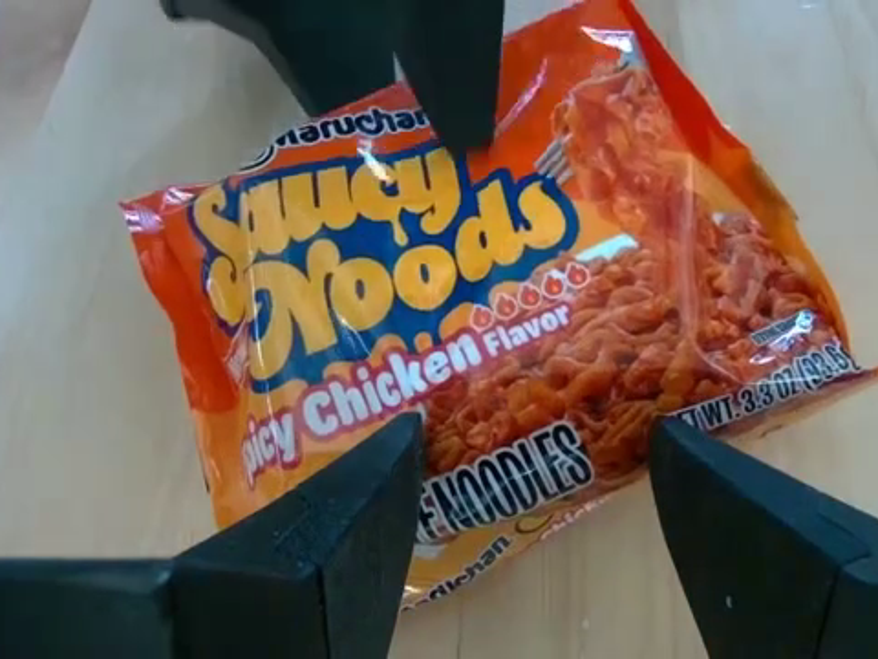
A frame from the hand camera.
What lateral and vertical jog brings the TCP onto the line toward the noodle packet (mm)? right 2 millimetres and up 25 millimetres
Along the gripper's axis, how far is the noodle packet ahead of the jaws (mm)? 12 millimetres
